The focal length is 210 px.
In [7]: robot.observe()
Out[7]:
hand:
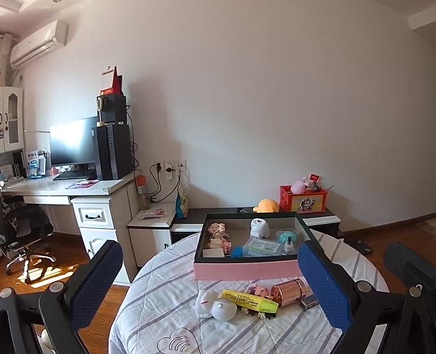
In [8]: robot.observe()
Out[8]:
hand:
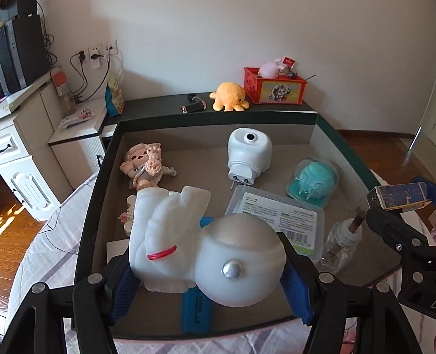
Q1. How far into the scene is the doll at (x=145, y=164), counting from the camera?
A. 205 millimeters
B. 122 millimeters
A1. A. 205 millimeters

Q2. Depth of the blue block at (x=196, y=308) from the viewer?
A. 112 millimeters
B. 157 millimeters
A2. A. 112 millimeters

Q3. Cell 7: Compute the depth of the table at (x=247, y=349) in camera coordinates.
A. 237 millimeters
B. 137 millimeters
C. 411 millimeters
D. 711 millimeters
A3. A. 237 millimeters

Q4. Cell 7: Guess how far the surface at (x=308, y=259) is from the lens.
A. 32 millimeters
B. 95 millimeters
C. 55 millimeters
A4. B. 95 millimeters

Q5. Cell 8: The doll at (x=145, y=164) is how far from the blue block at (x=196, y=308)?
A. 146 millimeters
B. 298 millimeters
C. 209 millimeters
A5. A. 146 millimeters

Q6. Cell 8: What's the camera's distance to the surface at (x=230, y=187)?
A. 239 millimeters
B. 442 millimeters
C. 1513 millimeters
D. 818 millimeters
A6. A. 239 millimeters

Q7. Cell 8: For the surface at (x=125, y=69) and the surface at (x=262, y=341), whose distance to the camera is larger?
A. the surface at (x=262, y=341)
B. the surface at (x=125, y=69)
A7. B. the surface at (x=125, y=69)

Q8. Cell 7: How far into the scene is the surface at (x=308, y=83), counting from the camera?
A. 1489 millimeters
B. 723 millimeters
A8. A. 1489 millimeters

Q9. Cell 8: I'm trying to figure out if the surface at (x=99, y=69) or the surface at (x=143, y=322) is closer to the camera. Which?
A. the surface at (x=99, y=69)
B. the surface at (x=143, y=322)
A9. B. the surface at (x=143, y=322)

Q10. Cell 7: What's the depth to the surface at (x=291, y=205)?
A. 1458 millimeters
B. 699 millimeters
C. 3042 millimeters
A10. A. 1458 millimeters

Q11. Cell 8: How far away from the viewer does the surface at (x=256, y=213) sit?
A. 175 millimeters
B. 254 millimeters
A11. A. 175 millimeters

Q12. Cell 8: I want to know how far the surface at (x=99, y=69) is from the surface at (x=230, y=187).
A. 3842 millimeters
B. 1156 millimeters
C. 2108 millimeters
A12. B. 1156 millimeters

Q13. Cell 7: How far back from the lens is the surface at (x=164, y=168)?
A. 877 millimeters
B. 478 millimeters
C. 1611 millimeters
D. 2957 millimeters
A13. C. 1611 millimeters

